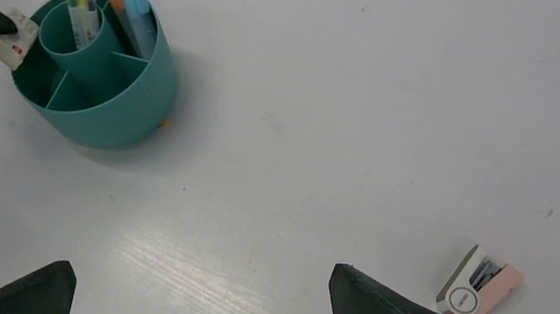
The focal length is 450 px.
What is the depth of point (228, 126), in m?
0.473
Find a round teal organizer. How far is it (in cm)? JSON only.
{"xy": [100, 81], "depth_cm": 42.7}
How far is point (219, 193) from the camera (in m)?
0.451
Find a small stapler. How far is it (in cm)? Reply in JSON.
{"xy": [480, 282], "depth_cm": 36.1}
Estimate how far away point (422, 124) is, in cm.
43.7
